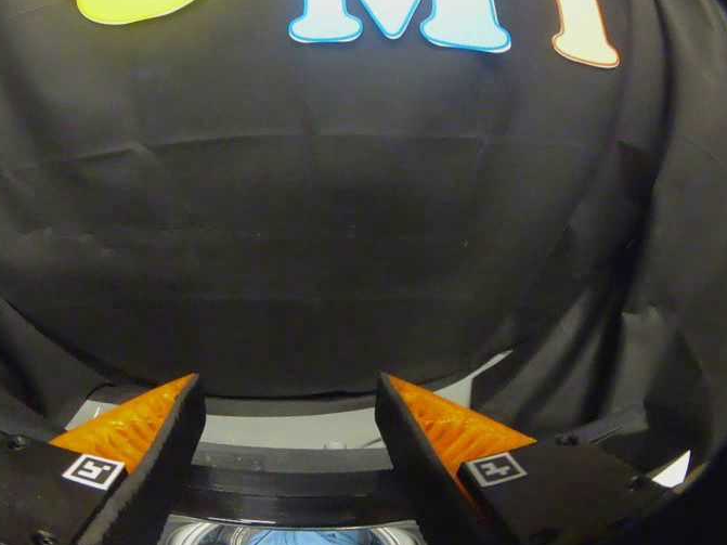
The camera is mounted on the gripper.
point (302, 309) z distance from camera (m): 0.810
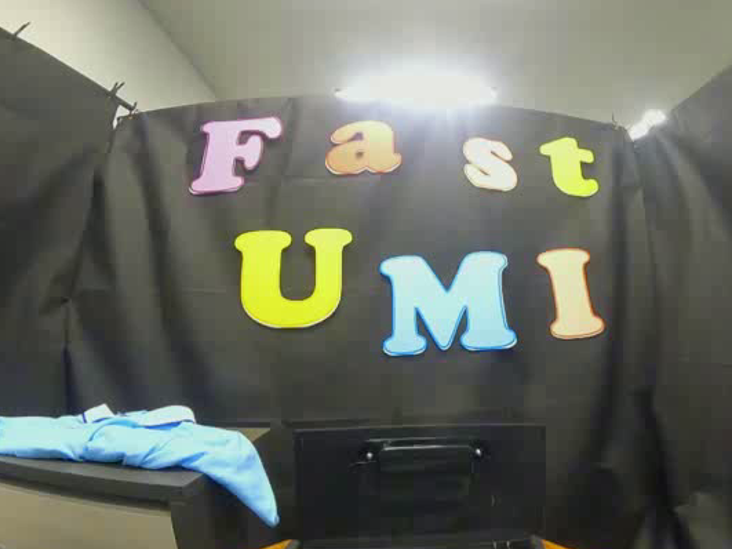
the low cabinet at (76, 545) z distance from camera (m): 0.274
